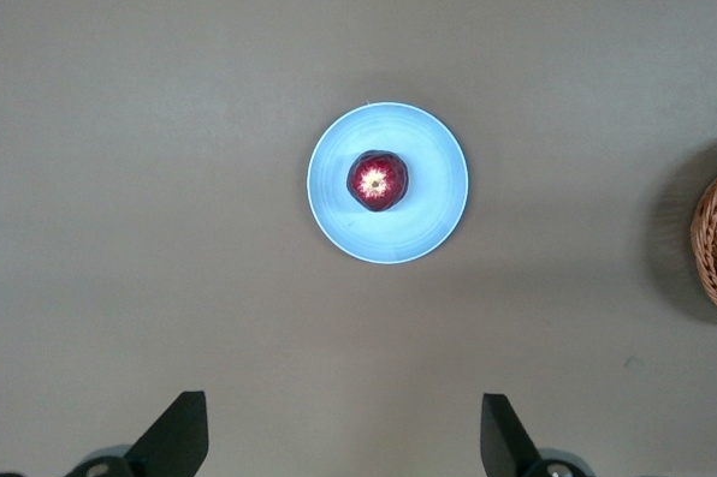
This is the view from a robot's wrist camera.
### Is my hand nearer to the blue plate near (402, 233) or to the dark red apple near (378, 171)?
The dark red apple.

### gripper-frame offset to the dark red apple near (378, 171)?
Right 15 mm / up 113 mm / forward 362 mm.

